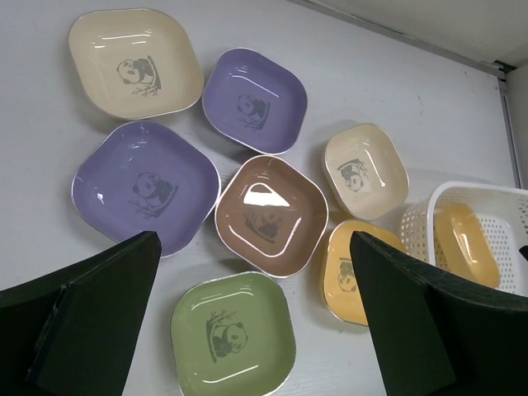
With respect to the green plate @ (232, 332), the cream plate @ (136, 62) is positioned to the left in the frame.
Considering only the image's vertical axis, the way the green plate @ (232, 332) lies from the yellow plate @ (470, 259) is down.
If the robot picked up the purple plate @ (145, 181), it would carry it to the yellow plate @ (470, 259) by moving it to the right in the frame.
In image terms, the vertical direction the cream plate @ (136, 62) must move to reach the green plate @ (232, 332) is down.
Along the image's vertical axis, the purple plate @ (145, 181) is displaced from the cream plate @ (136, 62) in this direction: down.
